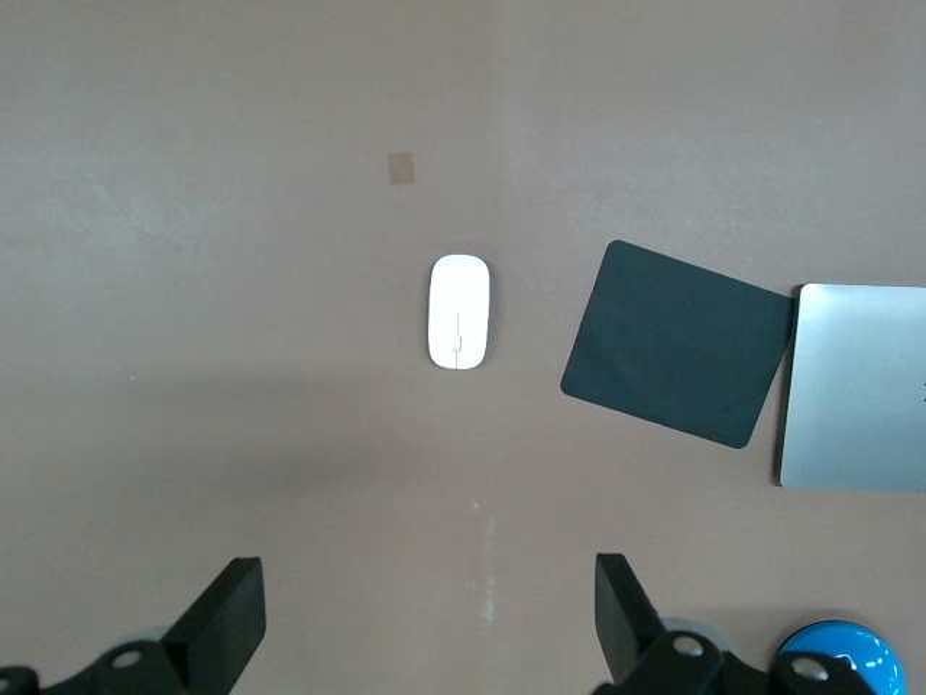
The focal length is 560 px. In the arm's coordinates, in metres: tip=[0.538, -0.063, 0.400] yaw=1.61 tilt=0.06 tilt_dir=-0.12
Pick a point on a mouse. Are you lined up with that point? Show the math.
Mouse: pixel (457, 300)
Where the gripper would land: (460, 359)
Gap right in the picture ≈ -0.002 m
Gap up in the picture ≈ 0.058 m
Picture right, in the arm's axes = (cos(yaw), sin(yaw)) = (cos(1.61), sin(1.61)) = (-0.039, 0.999)
Picture up, in the arm's axes = (-sin(yaw), cos(yaw)) = (-0.999, -0.039)
Move = gap right × picture right + gap up × picture up = -0.002 × (-0.039, 0.999) + 0.058 × (-0.999, -0.039) = (-0.058, -0.004) m
New position = tip + move = (0.538, -0.063) + (-0.058, -0.004) = (0.480, -0.067) m
Distance to move = √((-0.058)² + (-0.004)²) = 0.058 m
Lined up (within 0.02 m)? 0.058 ≥ 0.02, so no
